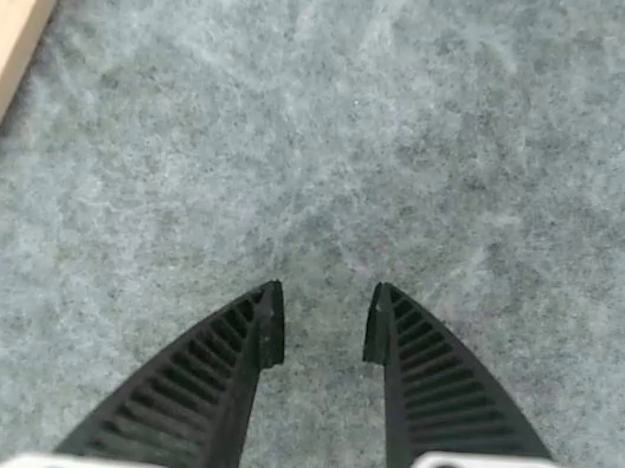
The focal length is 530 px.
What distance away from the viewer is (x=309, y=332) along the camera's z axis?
142 mm

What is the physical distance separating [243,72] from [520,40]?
7.7 centimetres

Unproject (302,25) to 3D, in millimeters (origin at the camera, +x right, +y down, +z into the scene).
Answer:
(-3, -55, 139)

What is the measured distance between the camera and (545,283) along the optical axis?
14.8 cm

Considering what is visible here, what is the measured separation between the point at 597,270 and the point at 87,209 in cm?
13.9

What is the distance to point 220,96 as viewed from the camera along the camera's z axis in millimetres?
138

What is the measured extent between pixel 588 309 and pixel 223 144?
0.364 ft

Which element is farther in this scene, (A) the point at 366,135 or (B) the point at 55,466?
(A) the point at 366,135

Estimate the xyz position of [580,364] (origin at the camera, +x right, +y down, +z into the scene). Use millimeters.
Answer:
(75, 37, 150)

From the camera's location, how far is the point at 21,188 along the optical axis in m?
0.136

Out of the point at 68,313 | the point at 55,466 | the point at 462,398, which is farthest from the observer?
the point at 68,313

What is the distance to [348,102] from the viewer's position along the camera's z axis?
0.141m

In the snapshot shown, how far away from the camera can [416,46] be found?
143 millimetres

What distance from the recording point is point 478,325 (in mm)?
147

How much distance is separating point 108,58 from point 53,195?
37 millimetres

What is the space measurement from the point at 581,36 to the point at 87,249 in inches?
5.73

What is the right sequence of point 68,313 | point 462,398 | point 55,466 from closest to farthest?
point 55,466 < point 462,398 < point 68,313

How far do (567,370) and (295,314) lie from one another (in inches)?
3.08

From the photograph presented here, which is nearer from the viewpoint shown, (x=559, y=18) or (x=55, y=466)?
(x=55, y=466)

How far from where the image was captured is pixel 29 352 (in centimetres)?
13.7

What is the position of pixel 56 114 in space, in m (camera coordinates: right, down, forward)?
(-0.065, -0.030, 0.136)

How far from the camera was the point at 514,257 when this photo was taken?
0.147 m

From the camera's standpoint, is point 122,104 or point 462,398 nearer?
point 462,398
